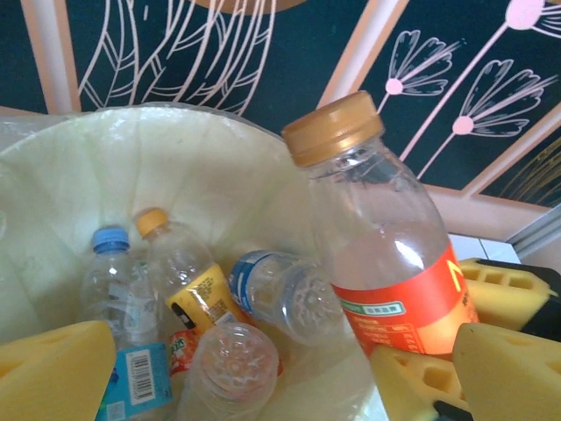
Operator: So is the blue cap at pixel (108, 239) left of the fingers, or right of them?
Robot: Left
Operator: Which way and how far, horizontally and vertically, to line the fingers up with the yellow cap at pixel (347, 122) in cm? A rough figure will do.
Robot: Right by 3 cm, then up by 4 cm
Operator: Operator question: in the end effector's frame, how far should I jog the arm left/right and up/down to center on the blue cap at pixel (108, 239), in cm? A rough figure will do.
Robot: Left by 16 cm, then down by 10 cm
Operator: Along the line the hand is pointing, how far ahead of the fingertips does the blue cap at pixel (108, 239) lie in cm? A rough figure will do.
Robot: 21 cm
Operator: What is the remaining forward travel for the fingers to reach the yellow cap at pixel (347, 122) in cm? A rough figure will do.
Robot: 7 cm
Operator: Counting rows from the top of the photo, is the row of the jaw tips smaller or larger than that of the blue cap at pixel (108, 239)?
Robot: Larger
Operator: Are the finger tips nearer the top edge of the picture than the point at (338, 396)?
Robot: Yes
